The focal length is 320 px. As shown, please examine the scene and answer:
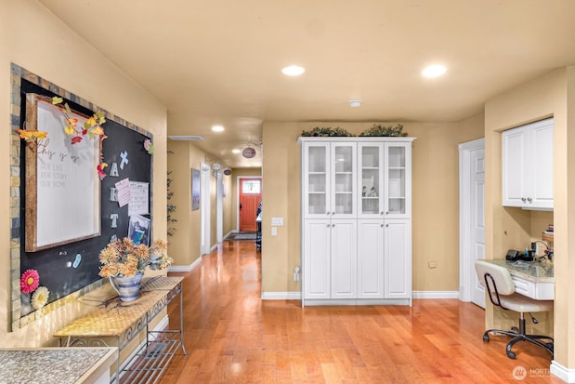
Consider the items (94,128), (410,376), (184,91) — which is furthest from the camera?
(184,91)

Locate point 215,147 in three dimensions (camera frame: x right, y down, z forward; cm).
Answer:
(-153, -94, 680)

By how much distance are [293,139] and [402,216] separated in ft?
6.02

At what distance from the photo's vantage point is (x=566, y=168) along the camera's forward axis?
2573 millimetres

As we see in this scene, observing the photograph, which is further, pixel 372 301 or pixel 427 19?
pixel 372 301

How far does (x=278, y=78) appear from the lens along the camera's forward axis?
2828 mm

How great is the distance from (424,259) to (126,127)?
4.16 meters

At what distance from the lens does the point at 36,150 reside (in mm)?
1618

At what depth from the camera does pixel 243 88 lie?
10.2 feet

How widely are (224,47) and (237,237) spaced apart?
8.96 metres

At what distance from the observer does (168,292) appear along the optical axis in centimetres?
263

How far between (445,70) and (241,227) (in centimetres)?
1028

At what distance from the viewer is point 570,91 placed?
2.57 metres

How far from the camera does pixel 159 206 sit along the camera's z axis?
3449 mm

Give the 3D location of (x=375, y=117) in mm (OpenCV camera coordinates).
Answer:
(1188, -1002, 4381)

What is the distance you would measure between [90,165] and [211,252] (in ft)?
21.0

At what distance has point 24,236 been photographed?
61.2 inches

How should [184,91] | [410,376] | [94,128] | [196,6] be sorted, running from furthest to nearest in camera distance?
[184,91] > [410,376] > [94,128] > [196,6]

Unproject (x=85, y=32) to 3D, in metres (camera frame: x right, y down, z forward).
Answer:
(-1.26, -1.00, 2.00)

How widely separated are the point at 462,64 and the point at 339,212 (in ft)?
7.53

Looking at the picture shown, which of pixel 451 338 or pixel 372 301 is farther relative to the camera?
pixel 372 301

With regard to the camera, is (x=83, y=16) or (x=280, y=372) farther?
(x=280, y=372)

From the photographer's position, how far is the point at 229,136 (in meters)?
5.55
